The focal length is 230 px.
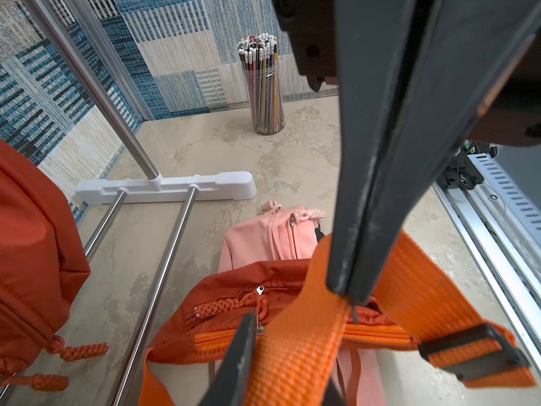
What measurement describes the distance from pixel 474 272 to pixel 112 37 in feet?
3.008

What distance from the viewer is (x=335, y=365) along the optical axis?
25.3 centimetres

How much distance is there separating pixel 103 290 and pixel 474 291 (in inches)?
22.11

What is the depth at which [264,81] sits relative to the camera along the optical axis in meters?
0.491

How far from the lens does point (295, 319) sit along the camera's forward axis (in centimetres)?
7.8

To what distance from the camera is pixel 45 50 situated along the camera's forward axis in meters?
0.486

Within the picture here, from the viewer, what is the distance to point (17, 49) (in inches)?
17.11

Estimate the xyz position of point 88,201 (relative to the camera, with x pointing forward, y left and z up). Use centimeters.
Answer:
(52.6, 40.9, 0.3)

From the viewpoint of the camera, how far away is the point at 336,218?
6.3cm

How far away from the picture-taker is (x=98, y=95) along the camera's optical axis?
0.329 meters

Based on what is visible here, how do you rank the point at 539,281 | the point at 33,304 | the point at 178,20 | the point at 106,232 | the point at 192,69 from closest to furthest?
the point at 33,304, the point at 539,281, the point at 106,232, the point at 178,20, the point at 192,69

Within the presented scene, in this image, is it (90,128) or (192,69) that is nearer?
(90,128)

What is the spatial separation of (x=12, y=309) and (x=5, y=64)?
1.477ft

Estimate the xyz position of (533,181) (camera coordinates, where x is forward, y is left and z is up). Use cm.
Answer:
(37.4, -44.3, 3.4)

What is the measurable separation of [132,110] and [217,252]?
57.3 centimetres

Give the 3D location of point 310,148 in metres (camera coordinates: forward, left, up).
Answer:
(0.525, -0.093, 0.118)

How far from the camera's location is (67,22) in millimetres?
525

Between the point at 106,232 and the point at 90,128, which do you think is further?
the point at 90,128

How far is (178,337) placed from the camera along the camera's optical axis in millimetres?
294

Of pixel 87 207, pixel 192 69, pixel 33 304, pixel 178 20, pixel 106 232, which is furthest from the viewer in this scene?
pixel 192 69

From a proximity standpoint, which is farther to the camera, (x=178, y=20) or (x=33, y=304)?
(x=178, y=20)

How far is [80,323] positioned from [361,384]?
16.17 inches

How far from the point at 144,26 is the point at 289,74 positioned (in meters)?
0.393
